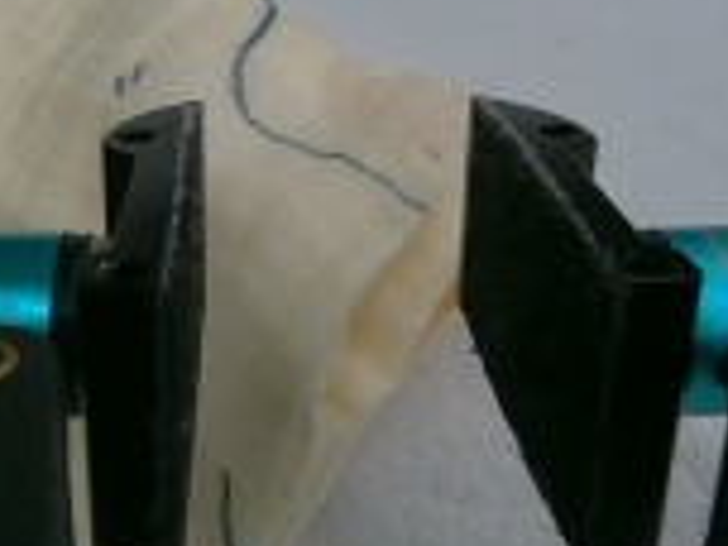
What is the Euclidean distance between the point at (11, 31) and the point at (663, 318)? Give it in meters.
0.118 meters
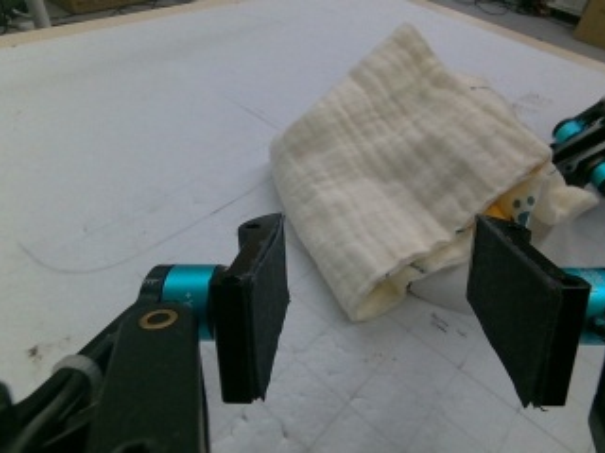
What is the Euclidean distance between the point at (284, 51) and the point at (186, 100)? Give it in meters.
0.112 meters
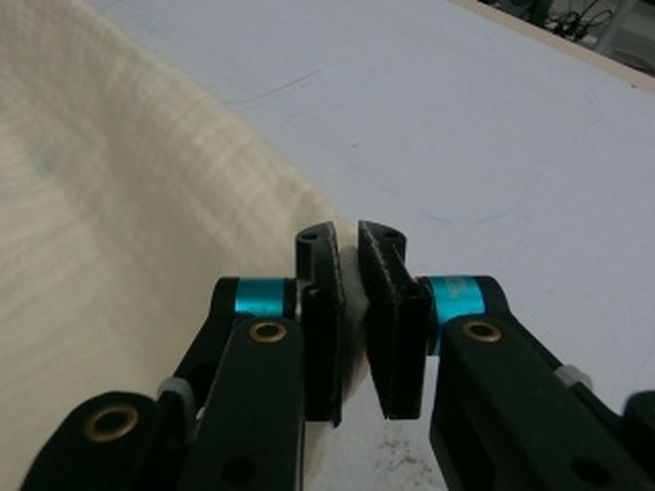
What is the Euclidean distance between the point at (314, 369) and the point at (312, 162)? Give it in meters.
0.146 meters
